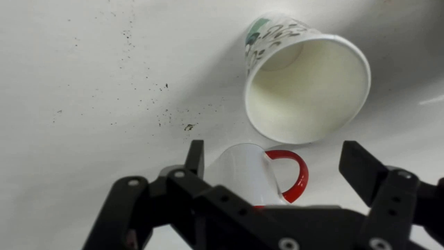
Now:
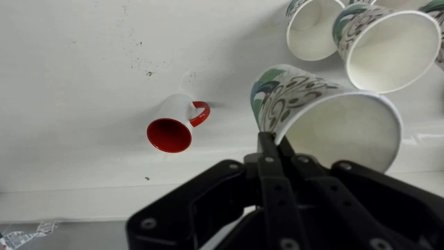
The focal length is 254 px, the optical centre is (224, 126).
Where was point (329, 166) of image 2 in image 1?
moved
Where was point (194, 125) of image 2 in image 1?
[291, 201]
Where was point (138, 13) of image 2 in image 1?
[152, 37]
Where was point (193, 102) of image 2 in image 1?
[267, 153]
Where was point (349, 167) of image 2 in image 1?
on the gripper
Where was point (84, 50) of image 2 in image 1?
[78, 120]
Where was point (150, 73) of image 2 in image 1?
[189, 127]
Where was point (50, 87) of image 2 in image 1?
[46, 181]
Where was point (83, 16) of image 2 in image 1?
[61, 68]
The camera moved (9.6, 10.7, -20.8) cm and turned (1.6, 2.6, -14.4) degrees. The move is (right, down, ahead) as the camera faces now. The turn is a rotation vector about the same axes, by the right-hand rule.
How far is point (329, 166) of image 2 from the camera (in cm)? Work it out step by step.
Same point in image 1: it moved, so can't triangulate
Estimated depth ≈ 19.2 cm
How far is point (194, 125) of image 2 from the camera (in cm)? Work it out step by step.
Same point in image 1: (291, 201)
Lens distortion: small
Without the rotation = (291, 201) rotated by (-1.6, -2.6, 14.4) degrees = (258, 221)
Shift in y = 221 - 125 = 96 px
Pixels from centre = 221 - 126 = 95 px
Depth = (focal length × move down - pixels from centre × move ahead) / shift = (254 × 10.7 - 95 × (-20.8)) / 96 = (2717.8 - (-1976)) / 96 = 4693.8 / 96 = 48.9 cm
